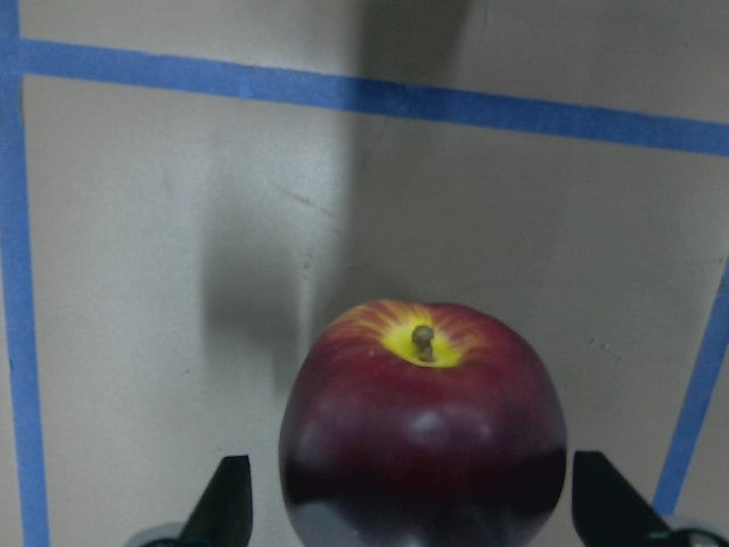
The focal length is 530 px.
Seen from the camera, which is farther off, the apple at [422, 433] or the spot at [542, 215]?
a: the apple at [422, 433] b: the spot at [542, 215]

b: the spot at [542, 215]

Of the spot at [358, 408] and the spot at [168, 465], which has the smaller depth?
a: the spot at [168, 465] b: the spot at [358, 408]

b: the spot at [358, 408]

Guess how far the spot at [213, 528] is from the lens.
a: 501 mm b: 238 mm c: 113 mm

c: 113 mm

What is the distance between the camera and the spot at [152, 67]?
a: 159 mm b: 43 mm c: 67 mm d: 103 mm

a: 159 mm

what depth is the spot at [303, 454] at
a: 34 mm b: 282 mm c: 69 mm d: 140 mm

d: 140 mm

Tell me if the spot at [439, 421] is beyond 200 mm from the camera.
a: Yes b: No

b: No

